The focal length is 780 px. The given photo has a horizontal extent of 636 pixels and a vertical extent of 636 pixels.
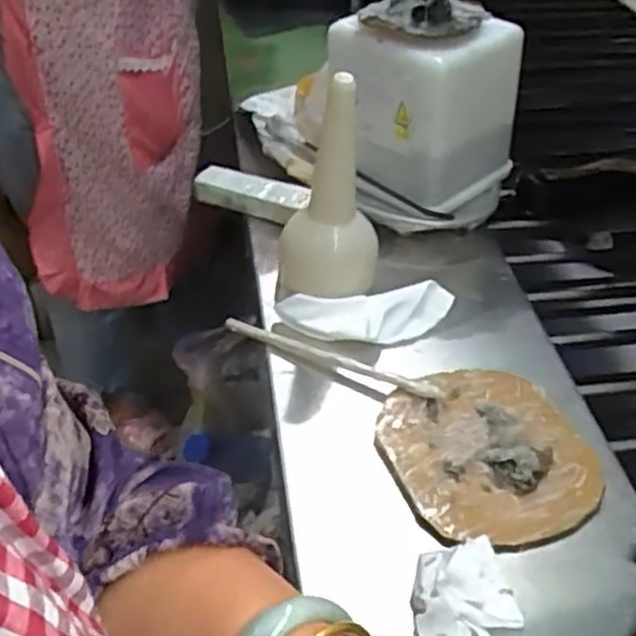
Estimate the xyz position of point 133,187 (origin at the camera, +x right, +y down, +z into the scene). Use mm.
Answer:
(-258, -183, 1099)

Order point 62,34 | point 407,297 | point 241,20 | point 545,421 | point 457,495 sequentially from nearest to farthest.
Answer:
point 457,495 < point 545,421 < point 407,297 < point 62,34 < point 241,20

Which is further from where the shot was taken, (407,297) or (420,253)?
(420,253)

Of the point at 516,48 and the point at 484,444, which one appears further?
the point at 516,48

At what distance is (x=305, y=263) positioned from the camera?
0.71 metres

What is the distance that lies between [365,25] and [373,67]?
38mm

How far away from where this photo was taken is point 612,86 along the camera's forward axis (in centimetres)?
64.0

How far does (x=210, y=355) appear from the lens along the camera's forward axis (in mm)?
1189

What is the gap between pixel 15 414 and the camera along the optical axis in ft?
0.91

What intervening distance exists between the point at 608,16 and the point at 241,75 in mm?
1204

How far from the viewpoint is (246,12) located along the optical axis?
141.4cm

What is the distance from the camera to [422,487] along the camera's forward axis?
531 millimetres

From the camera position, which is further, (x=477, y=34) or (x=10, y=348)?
(x=477, y=34)

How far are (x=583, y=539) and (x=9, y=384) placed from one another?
1.294 ft

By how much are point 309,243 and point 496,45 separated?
0.860 ft

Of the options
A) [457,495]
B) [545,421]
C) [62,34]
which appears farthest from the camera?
[62,34]

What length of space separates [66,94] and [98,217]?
0.19 m

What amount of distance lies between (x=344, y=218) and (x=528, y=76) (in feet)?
0.81

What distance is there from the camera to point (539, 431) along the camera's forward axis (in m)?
0.57

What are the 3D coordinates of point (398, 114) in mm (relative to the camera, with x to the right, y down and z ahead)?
(77, -195, 738)

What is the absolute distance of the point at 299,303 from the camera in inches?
25.81

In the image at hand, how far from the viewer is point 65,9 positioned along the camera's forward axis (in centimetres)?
94.9

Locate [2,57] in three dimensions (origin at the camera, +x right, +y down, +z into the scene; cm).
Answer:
(-38.2, -31.7, 95.7)
